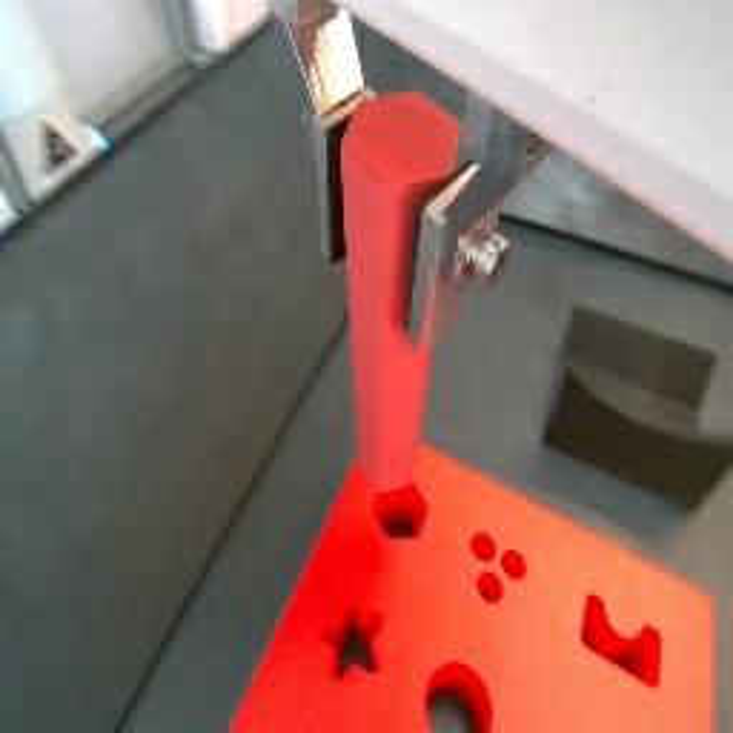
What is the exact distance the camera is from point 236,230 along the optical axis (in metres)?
0.392

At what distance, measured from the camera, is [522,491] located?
36.5 centimetres

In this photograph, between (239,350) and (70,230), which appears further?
(239,350)

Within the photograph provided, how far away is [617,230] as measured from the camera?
1.626 feet

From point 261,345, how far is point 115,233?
12.9 cm

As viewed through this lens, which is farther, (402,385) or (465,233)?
(402,385)

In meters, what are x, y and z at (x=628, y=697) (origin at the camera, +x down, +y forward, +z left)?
(0.135, 0.244, -0.149)

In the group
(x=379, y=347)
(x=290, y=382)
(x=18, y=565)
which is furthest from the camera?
(x=290, y=382)

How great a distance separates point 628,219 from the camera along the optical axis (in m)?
0.491

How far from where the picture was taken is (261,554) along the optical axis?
0.346m

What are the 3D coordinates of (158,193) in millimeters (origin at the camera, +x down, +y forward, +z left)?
(-105, 352, 157)

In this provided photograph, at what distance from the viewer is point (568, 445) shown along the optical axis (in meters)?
0.373

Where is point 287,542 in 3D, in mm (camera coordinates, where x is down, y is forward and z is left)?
(101, 350, 55)

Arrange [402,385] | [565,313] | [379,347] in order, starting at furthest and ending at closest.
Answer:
[565,313], [402,385], [379,347]

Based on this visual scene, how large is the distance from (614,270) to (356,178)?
18.53 inches

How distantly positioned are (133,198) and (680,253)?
1.753ft

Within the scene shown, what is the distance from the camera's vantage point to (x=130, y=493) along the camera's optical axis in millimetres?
309

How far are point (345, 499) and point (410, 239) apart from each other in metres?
0.207

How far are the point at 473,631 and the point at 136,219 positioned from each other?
32.0 cm

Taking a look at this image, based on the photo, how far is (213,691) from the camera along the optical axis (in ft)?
0.982

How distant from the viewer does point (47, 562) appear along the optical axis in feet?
0.896

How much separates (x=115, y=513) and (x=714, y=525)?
0.441 meters

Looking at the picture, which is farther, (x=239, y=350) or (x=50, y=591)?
(x=239, y=350)
